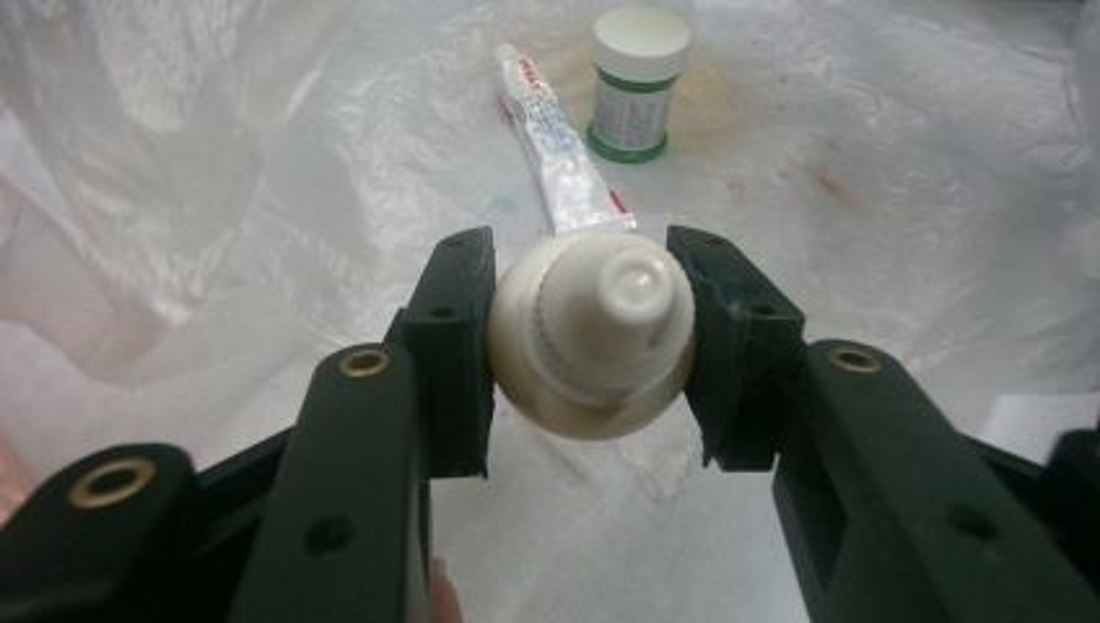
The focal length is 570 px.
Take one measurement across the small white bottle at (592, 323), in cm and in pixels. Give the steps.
True size ~ 3.6 cm
Edge pixels: (592, 229), (592, 439)
Size in pixels = 439 - 229 = 210 px
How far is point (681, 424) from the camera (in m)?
0.188
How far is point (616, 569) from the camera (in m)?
0.161
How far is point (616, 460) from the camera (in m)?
0.179
